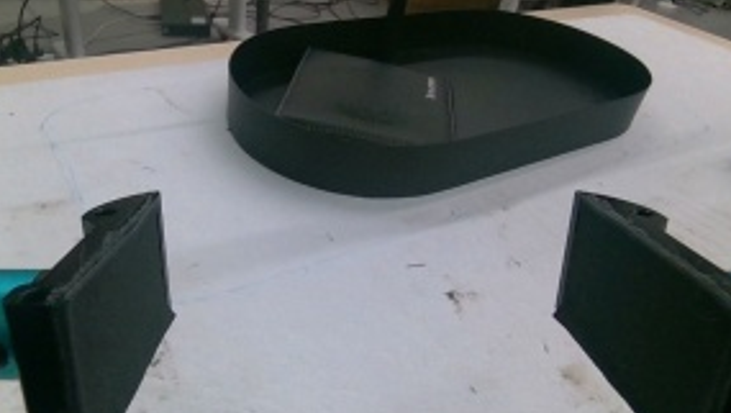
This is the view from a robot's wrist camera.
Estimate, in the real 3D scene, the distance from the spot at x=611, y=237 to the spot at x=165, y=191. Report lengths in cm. ~20.7 centimetres
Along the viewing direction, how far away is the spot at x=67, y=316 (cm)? ~6.4 centimetres
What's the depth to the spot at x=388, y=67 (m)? ~0.366 metres
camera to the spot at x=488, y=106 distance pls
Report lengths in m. ~0.380 metres
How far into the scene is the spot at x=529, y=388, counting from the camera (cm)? ~19.6 centimetres
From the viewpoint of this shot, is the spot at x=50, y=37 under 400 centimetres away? yes
